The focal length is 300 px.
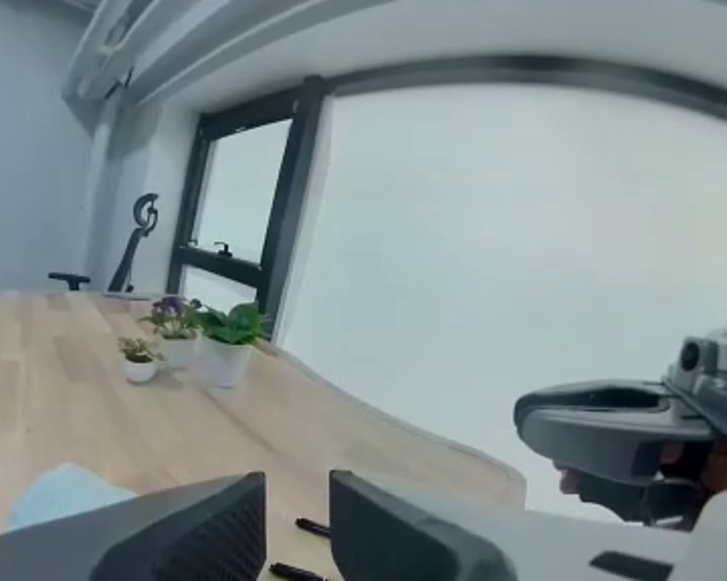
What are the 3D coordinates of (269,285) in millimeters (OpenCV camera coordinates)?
(-384, -26, 1219)

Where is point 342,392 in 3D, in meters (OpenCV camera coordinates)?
(-0.043, 0.233, 0.672)

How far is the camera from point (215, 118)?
158.9 cm

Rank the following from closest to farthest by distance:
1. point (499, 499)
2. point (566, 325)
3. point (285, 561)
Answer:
point (285, 561) → point (499, 499) → point (566, 325)

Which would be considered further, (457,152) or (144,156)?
(144,156)

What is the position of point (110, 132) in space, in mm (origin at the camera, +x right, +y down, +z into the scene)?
(-1733, -1233, 1618)

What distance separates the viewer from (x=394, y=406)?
103.9 centimetres

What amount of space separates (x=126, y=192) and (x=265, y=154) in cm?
106.7

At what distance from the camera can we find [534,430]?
0.153 m

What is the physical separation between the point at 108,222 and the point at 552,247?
255.5cm

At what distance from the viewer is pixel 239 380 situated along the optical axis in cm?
54.2

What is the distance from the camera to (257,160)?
1.449 m

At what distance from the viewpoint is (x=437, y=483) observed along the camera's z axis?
16.55 inches

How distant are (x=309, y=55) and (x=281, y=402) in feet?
4.028

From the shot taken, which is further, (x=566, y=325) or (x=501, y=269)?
(x=501, y=269)

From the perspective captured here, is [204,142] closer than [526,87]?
No

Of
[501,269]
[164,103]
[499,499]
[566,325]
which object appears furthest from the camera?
[164,103]

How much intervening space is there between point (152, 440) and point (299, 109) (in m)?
1.338

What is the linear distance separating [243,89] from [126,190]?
3.456 feet

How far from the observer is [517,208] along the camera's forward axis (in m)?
0.900

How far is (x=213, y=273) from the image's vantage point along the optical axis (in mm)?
1555

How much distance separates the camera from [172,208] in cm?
162.1

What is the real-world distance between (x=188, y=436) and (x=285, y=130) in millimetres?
1398
